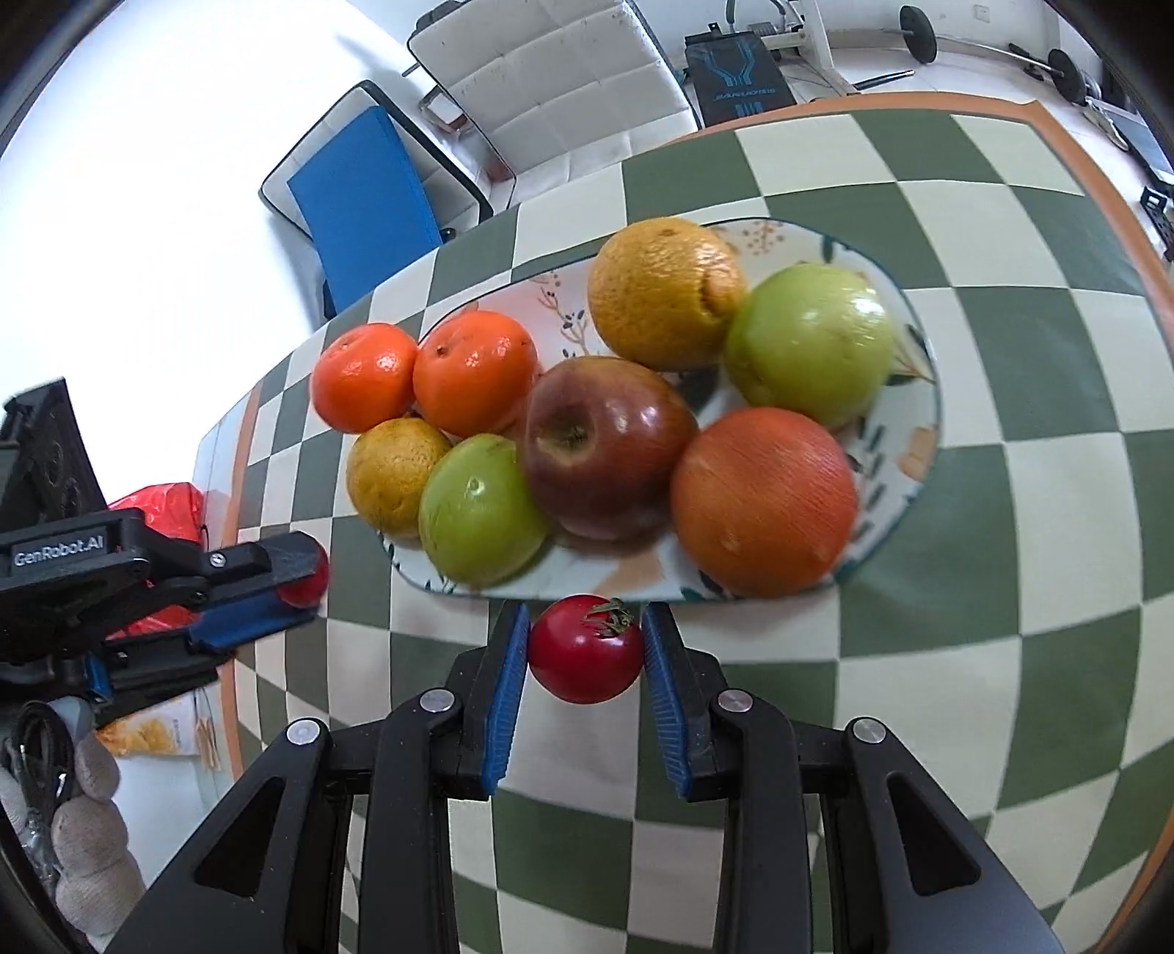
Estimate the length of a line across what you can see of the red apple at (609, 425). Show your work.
Physical span: about 5.9 cm
Opposite edges: (575, 535), (630, 362)
Span in the image = sqrt((630 - 575)^2 + (535 - 362)^2) = 182 px
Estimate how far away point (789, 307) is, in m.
0.116
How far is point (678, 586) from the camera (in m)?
0.148
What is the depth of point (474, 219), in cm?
80.8
